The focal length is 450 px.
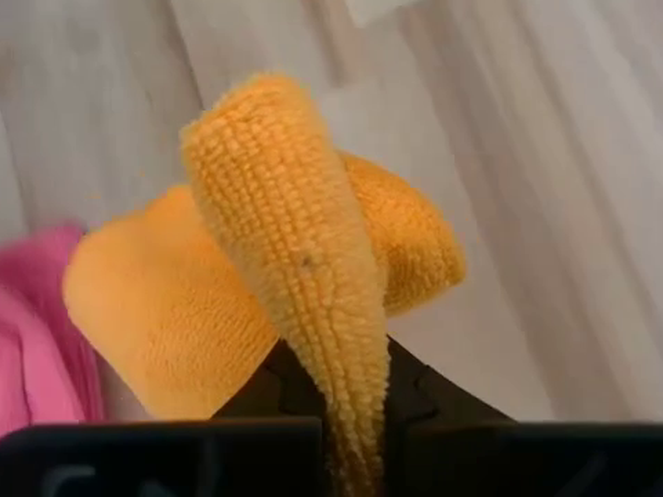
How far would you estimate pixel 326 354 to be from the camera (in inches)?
3.11

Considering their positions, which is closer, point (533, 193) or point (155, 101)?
point (533, 193)

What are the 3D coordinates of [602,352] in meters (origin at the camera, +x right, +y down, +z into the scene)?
(0.117, 0.045, 0.202)

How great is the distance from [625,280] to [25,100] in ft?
1.205

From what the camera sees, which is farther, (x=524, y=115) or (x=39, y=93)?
(x=39, y=93)

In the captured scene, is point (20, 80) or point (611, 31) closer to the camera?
point (611, 31)

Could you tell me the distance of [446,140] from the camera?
0.226 metres

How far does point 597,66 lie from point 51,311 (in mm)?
305

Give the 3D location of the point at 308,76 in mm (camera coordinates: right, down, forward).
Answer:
(-13, -94, 245)

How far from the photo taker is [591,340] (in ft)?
0.667

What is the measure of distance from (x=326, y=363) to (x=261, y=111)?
0.046 meters

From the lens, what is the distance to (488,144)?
0.222 m

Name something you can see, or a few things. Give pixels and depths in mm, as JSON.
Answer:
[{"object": "orange towel", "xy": [319, 345], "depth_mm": 78}]

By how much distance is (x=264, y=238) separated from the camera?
0.261 ft

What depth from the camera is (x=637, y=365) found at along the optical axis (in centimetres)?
19.9

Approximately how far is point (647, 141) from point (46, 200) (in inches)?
13.10

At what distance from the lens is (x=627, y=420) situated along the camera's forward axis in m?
0.197

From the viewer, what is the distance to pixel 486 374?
21.1cm
